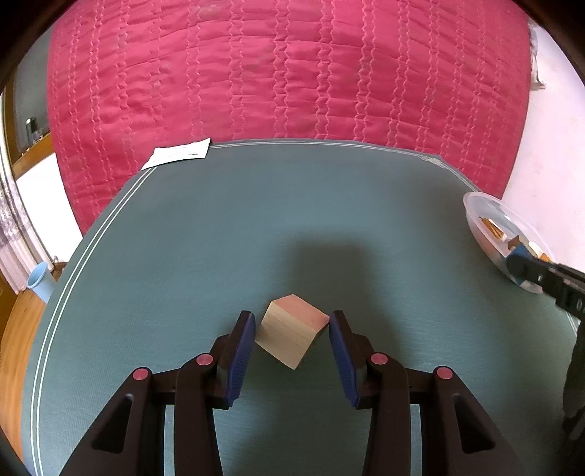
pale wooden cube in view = Y
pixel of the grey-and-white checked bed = no grey-and-white checked bed visible
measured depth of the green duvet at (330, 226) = no green duvet visible
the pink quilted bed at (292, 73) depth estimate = 38.2 centimetres
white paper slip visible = Y
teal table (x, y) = (255, 219)
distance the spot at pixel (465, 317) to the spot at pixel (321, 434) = 16.4 centimetres
